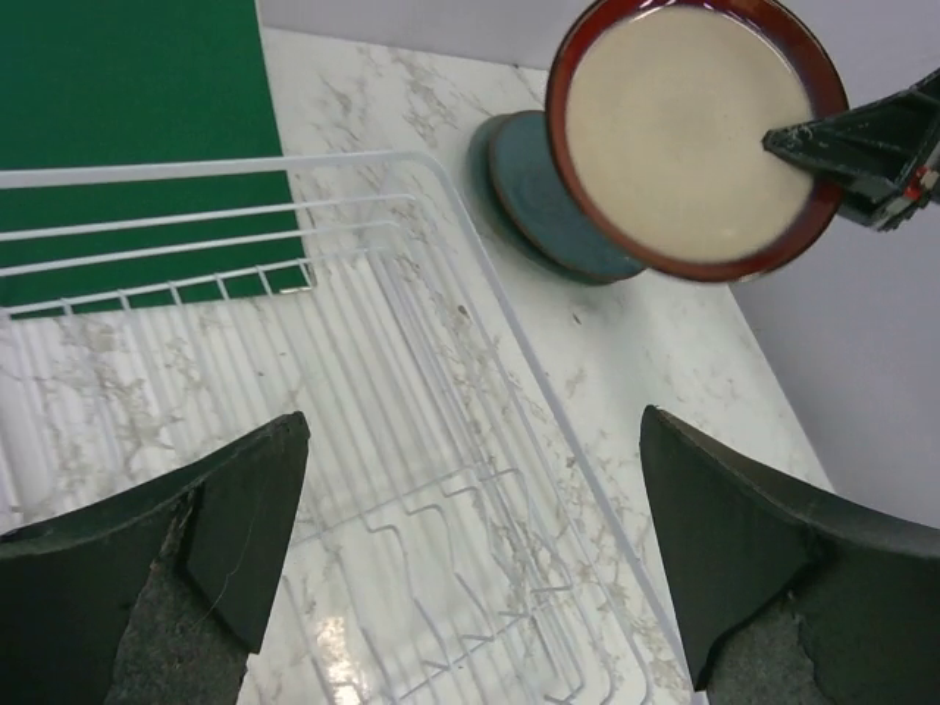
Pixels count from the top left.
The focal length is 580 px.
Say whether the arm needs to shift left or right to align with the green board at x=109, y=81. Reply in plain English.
Horizontally, the green board at x=109, y=81 is offset from the gripper to the left.
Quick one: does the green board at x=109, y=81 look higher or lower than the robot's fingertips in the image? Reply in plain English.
In the image, the green board at x=109, y=81 appears higher than the robot's fingertips.
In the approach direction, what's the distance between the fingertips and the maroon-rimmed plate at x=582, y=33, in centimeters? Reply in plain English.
Along where the gripper points, the separation between its tips and the maroon-rimmed plate at x=582, y=33 is 29.7 centimeters.
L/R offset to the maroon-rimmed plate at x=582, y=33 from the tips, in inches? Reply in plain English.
With respect to the gripper tips, the lateral displacement of the maroon-rimmed plate at x=582, y=33 is 2.6 inches to the right.
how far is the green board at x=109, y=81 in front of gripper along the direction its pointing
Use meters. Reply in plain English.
Only counting the approach direction, the green board at x=109, y=81 is forward of the fingertip plane by 0.311 meters.
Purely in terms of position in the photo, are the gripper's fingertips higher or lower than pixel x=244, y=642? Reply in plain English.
The gripper's fingertips are higher in the photo.
